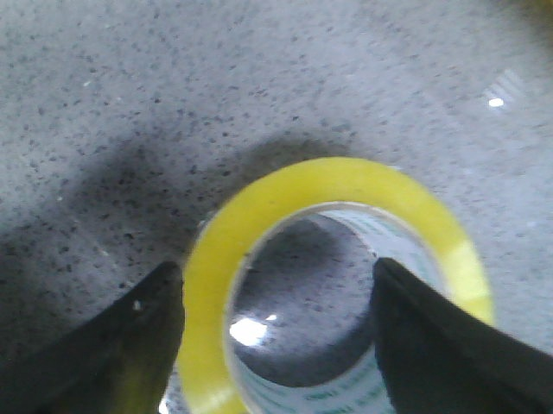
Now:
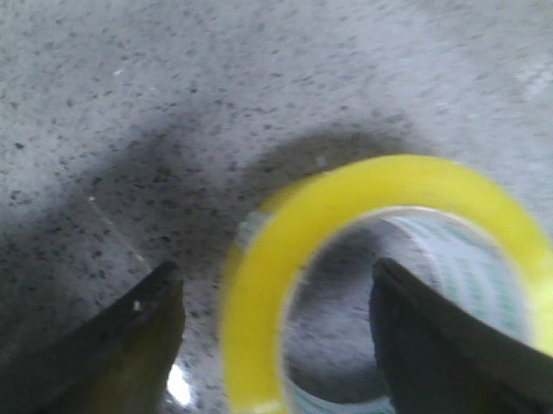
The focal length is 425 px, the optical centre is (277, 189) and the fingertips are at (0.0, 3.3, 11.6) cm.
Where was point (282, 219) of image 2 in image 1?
[230, 213]
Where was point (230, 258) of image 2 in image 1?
[187, 252]
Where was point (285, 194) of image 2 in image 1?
[236, 192]
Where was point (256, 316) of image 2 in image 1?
[206, 297]
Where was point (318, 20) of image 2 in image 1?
[272, 39]
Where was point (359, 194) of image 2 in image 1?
[299, 190]
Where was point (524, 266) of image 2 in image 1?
[442, 255]
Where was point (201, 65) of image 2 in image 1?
[164, 78]
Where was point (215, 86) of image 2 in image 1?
[177, 97]
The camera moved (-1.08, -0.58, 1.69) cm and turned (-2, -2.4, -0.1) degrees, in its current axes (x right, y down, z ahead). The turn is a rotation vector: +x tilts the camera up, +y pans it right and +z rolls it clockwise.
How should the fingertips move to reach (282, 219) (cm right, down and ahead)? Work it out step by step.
Match in image 1: (230, 213)
Lens distortion: small
With the camera's turn undone = (230, 213) rotated by (2, 2.4, 0.1) degrees = (248, 198)
Parallax in x = 248 - 282 = -34 px
Pixels from centre = 248 - 277 = -29 px
Depth = (focal length * move right - pixels from centre * move ahead) / parallax = (425 * (-1.08) - (-29) * 1.69) / (-34) = (-459 - (-49.01)) / (-34) = -409.99 / (-34) = 12.1 cm
Right of the camera = (x - centre x) * depth / focal length = (282 - 277) * 12.1 / 425 = 0.1 cm
Down from the camera = (y - centre y) * depth / focal length = (219 - 189) * 12.1 / 425 = 0.9 cm
From the fingertips = (right, down, depth) - fingertips = (0.1, 0.9, 12.1) - (0.0, 3.3, 11.6) = (0.1, -2.4, 0.5) cm
Between the fingers? no
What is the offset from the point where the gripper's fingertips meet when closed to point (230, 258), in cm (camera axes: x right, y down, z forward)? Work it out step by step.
Match in image 1: (187, 252)
Lens distortion: small
With the camera's turn undone = (187, 252) rotated by (2, 2.4, 0.1) degrees = (206, 236)
Parallax in x = 206 - 230 = -24 px
Pixels from centre = 206 - 277 = -71 px
Depth = (focal length * move right - pixels from centre * move ahead) / parallax = (425 * (-1.08) - (-71) * 1.69) / (-24) = (-459 - (-119.99)) / (-24) = -339.01 / (-24) = 14.1 cm
Right of the camera = (x - centre x) * depth / focal length = (230 - 277) * 14.1 / 425 = -1.6 cm
Down from the camera = (y - centre y) * depth / focal length = (258 - 189) * 14.1 / 425 = 2.3 cm
From the fingertips = (right, down, depth) - fingertips = (-1.6, 2.3, 14.1) - (0.0, 3.3, 11.6) = (-1.6, -1.0, 2.5) cm
Between the fingers? no
